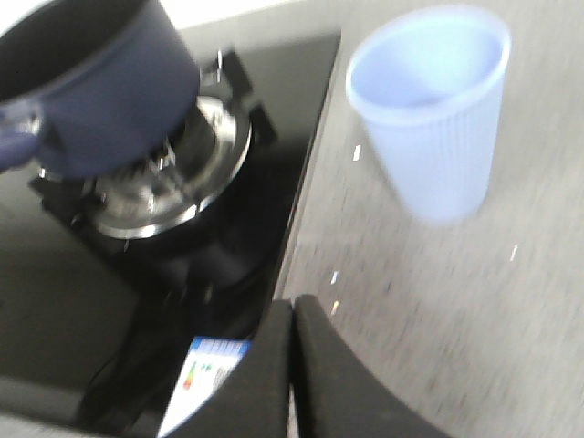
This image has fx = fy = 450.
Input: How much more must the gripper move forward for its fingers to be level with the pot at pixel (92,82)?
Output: 21.1 cm
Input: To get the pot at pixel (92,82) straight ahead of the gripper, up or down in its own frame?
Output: up
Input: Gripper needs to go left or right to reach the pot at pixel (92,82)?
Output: left
